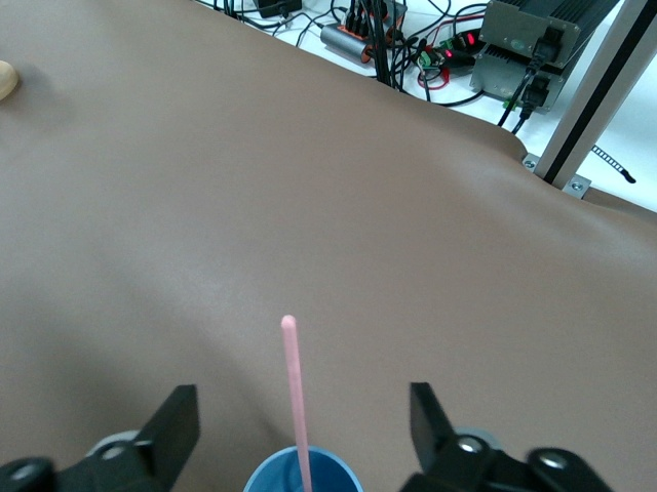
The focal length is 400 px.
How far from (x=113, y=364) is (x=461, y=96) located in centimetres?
56.6

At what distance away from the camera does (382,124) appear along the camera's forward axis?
0.551 m

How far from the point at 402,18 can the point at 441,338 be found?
574 millimetres

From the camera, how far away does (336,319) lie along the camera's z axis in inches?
15.80

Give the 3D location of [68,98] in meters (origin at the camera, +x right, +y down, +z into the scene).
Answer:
(-0.426, -0.241, 0.637)

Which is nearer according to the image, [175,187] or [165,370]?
[165,370]

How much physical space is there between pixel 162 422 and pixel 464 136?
501 millimetres

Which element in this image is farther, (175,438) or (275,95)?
(275,95)

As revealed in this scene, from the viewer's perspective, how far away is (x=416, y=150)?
519 millimetres

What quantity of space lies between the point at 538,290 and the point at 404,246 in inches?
5.61

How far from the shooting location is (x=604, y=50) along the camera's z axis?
0.336 meters

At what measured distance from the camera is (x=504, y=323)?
1.271 feet

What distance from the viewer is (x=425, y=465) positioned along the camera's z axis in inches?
4.60

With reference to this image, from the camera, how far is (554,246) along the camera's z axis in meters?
0.427

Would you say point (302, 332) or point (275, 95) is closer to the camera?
point (302, 332)

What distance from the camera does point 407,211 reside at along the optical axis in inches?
18.43

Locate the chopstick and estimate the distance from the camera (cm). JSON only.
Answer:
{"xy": [297, 396], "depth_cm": 22.1}

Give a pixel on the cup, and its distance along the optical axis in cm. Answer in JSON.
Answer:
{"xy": [334, 477], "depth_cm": 25.8}

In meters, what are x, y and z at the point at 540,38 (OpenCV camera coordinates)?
(0.261, -0.261, 0.490)
